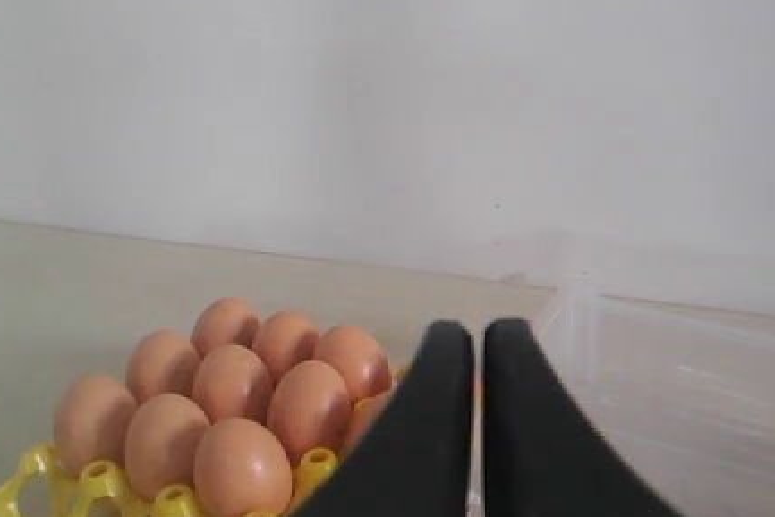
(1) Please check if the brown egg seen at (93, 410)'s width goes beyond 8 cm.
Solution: no
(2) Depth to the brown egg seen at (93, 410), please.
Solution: 46.3 cm
